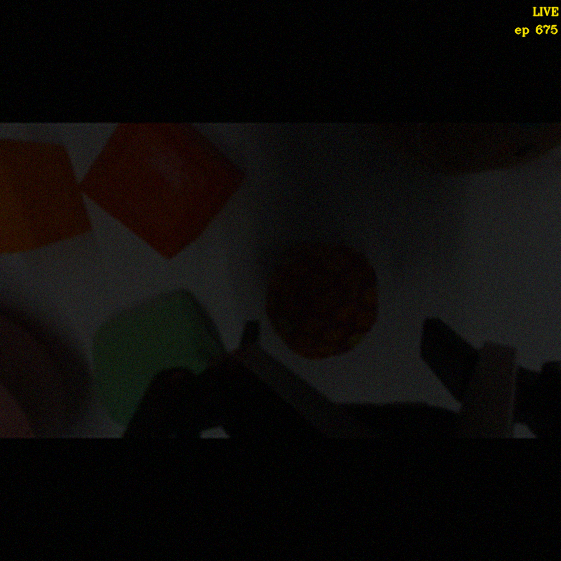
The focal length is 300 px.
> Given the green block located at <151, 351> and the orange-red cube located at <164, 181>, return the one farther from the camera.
It would be the green block.
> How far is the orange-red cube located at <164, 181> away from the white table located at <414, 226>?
roughly 15.2 centimetres
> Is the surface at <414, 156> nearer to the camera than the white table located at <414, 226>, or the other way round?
The surface at <414, 156>.
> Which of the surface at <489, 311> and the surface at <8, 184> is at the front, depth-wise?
That's the surface at <8, 184>.
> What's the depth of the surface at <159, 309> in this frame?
I'd say 20.3 centimetres.
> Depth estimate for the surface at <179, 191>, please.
Looks like 14.5 centimetres.
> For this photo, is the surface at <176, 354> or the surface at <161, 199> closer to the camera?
It's the surface at <161, 199>.
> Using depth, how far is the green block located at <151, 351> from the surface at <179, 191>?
Around 10.8 centimetres, point to point.
